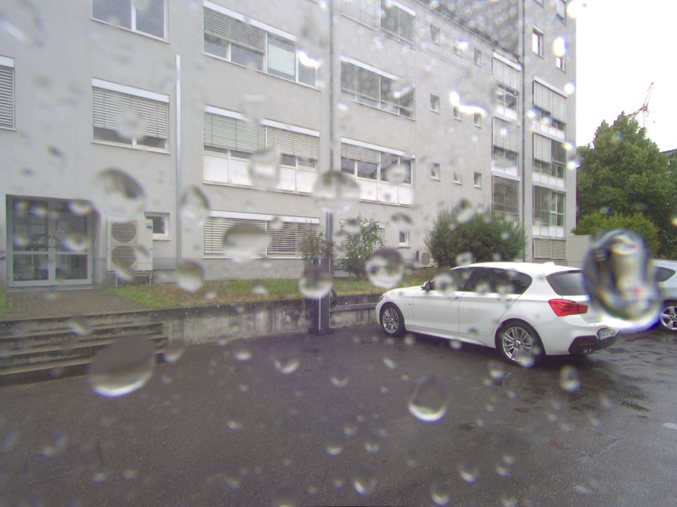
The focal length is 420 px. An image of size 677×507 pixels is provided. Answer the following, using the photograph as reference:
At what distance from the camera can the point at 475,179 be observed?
70.1ft

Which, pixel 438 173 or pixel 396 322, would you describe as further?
pixel 438 173

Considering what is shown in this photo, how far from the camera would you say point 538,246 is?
980 inches

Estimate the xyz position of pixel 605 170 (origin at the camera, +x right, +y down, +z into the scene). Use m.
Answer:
(22.06, -6.63, 33.75)

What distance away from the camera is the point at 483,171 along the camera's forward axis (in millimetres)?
21625

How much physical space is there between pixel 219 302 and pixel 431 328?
3.91 m

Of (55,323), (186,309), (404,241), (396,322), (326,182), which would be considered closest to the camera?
(55,323)

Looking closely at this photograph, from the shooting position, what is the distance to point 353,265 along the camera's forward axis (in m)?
14.0

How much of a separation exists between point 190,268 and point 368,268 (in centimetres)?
575

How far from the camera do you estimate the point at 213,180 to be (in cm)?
1313

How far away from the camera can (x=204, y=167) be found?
12783mm

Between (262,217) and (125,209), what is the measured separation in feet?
13.4

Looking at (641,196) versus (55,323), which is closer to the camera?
(55,323)

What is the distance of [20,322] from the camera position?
5689 mm

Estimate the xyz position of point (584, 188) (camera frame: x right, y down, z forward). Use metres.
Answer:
(20.49, -5.21, 34.06)

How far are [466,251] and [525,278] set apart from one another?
8203 mm

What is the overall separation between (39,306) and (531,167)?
81.4 feet

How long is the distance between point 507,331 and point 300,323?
13.3 feet

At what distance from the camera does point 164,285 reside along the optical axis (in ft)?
34.3

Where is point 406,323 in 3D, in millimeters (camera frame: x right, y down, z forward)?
(1268, 1254, 7646)

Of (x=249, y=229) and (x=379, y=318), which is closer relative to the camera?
(x=379, y=318)

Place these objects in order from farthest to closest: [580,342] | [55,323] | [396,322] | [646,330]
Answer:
[646,330]
[396,322]
[55,323]
[580,342]

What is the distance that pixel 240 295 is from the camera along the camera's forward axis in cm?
890
